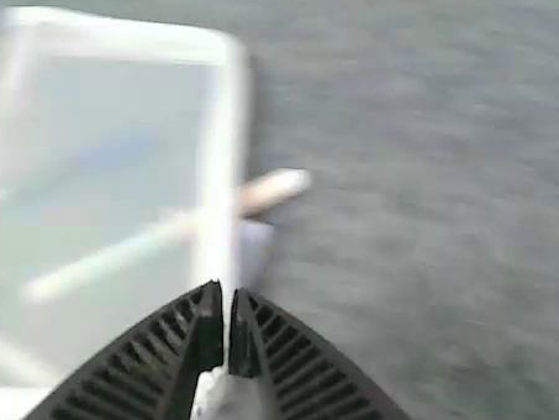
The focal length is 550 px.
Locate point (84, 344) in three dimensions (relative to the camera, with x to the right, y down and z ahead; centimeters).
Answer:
(-8.7, 6.0, 24.8)

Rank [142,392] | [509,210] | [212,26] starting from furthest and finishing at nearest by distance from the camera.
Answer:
[212,26], [509,210], [142,392]

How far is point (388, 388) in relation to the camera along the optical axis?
0.227 meters

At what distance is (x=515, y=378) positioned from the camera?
0.736 ft

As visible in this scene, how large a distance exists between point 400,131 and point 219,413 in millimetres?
167

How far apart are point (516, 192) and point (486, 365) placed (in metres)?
0.088

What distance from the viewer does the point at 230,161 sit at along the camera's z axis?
0.294 m

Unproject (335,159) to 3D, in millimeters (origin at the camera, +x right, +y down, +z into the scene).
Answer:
(29, -26, 289)

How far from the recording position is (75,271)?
267 mm

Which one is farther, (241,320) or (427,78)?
(427,78)

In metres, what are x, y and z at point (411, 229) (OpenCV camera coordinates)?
(0.062, 0.009, 0.264)

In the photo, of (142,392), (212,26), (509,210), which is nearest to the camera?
(142,392)

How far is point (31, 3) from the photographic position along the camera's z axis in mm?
378

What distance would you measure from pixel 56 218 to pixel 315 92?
15.5cm

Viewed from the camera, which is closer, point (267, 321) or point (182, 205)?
point (267, 321)

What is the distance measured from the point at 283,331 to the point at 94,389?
38 millimetres

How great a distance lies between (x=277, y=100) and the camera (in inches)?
12.36

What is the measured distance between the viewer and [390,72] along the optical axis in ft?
1.048

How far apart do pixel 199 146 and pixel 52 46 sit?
133mm

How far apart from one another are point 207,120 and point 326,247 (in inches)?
4.08

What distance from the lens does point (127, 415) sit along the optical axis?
0.089 metres

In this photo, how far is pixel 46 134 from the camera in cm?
31.4

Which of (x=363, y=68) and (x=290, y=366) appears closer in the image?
(x=290, y=366)
